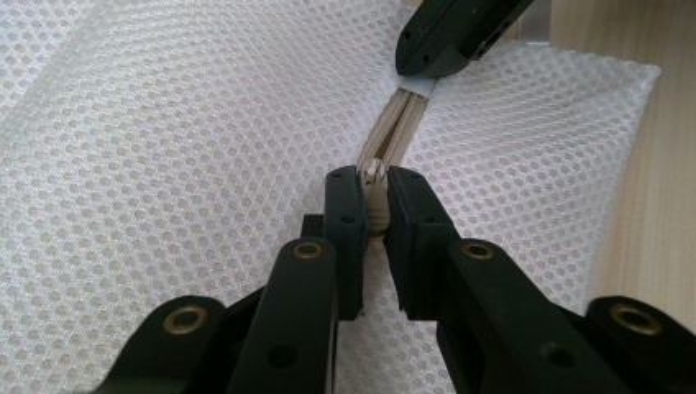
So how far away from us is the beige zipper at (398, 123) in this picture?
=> 12.4 cm
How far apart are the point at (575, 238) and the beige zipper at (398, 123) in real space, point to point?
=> 7.4 cm
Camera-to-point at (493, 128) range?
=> 13.2 cm
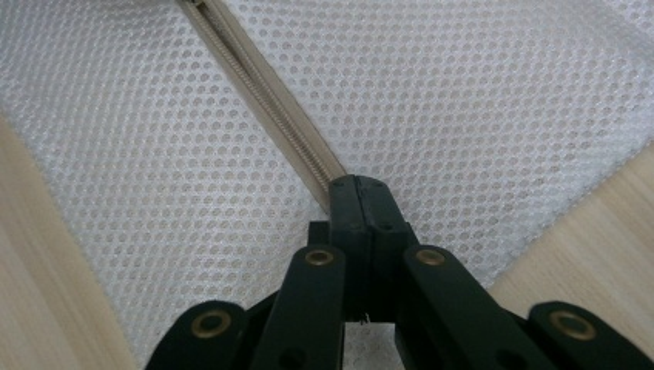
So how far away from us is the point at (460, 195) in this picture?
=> 9.6 cm
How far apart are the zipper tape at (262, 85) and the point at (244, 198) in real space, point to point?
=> 3.6 cm
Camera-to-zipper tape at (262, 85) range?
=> 10.5 cm
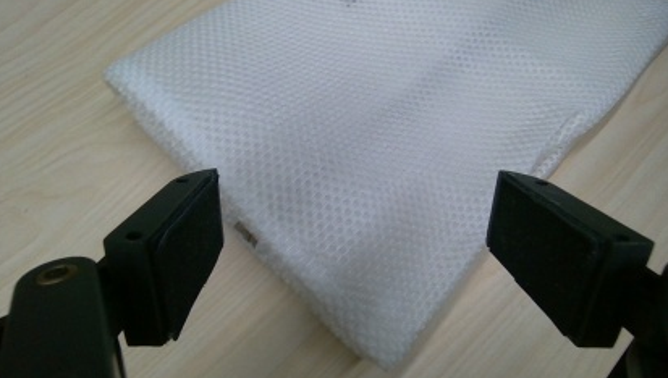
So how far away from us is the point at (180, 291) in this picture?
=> 7.8 cm
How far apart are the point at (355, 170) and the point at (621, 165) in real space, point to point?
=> 15.1 cm
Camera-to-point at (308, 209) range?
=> 16.5 cm
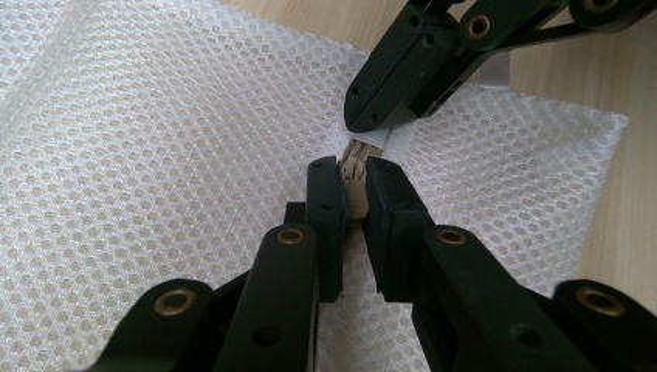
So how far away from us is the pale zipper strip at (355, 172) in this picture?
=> 10.6 cm
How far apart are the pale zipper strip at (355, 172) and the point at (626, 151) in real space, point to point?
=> 11.6 cm
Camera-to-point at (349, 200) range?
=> 9.7 cm
